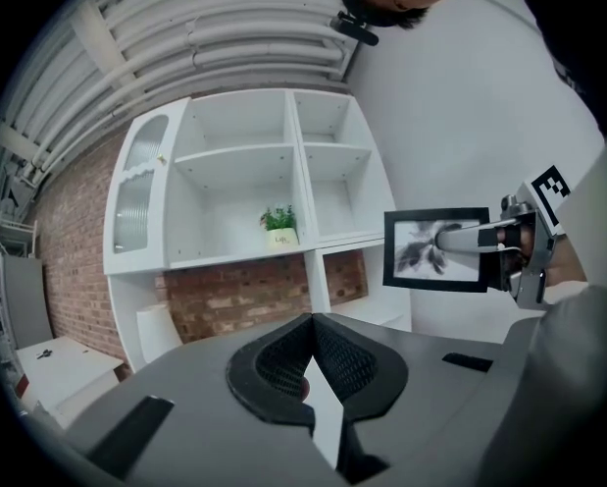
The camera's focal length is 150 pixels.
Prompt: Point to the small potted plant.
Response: (279,227)

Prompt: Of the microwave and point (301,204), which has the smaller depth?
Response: I don't see the microwave anywhere in the frame.

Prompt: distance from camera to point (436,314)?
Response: I'd estimate 0.566 m.

